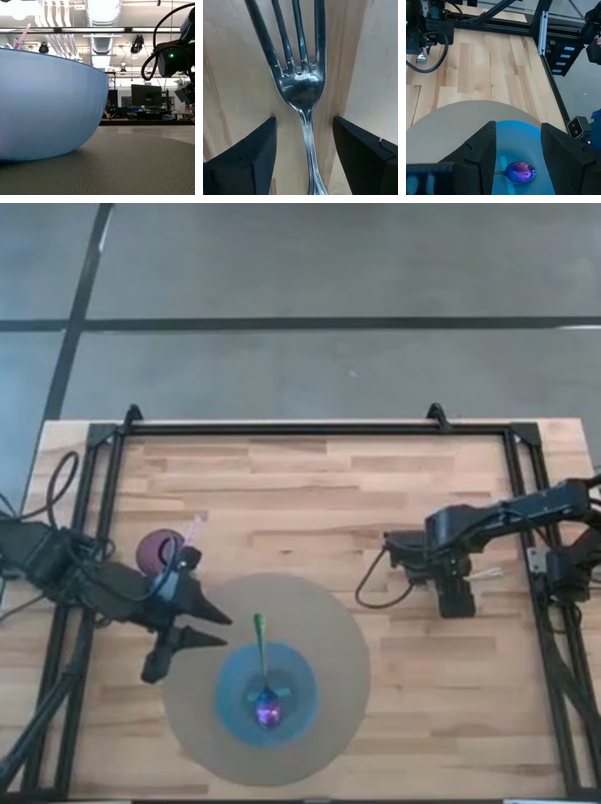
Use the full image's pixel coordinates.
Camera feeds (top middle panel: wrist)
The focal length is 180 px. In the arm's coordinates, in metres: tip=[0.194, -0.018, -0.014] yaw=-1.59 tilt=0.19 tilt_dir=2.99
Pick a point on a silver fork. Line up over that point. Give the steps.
Silver fork: pixel (301, 86)
Going straight down, the gripper lands at: (309, 125)
Gap right in the picture ≈ -0.006 m
Gap up in the picture ≈ 0.029 m
Picture right, in the arm's axes = (cos(yaw), sin(yaw)) = (cos(-1.59), sin(-1.59)) = (-0.019, -1.000)
Picture up, in the arm's axes = (-sin(yaw), cos(yaw)) = (1.000, -0.019)
Move = gap right × picture right + gap up × picture up = -0.006 × (-0.019, -1.000) + 0.029 × (1.000, -0.019) = (0.029, 0.005) m
Goal = tip + move = (0.194, -0.018) + (0.029, 0.005) = (0.223, -0.013) m
Length of the move = √(0.029² + 0.005²) = 0.029 m
Lined up before moving (within 0.02 m)? 0.029 ≥ 0.02, so no
